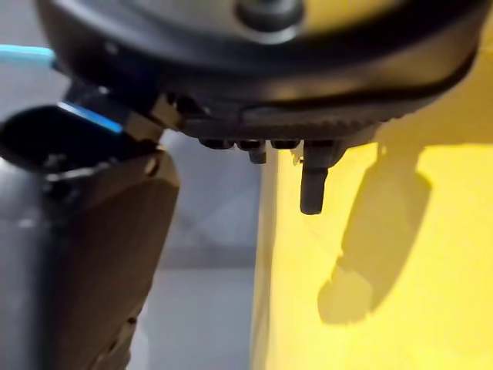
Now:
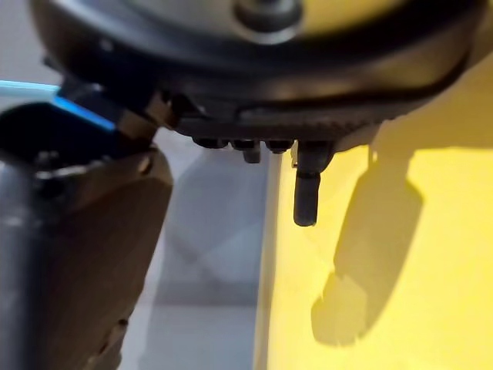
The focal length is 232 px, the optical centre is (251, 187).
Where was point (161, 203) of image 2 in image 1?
on the gripper
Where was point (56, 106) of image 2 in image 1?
on the gripper
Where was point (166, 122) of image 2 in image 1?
on the gripper
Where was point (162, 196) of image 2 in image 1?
on the gripper
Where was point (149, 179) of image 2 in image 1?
on the gripper
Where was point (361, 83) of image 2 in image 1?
on the gripper
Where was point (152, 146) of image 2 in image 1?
on the gripper
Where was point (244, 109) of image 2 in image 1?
on the gripper
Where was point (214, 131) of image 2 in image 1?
on the gripper
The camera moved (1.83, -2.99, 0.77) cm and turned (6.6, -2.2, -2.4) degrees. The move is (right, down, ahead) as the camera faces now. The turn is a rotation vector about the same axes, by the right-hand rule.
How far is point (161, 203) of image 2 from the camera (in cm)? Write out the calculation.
Same point in image 1: it moves with the camera, so can't triangulate
Estimated depth ≈ 8.0 cm
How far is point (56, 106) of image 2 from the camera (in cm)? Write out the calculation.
Same point in image 1: it moves with the camera, so can't triangulate
Estimated depth ≈ 5.3 cm
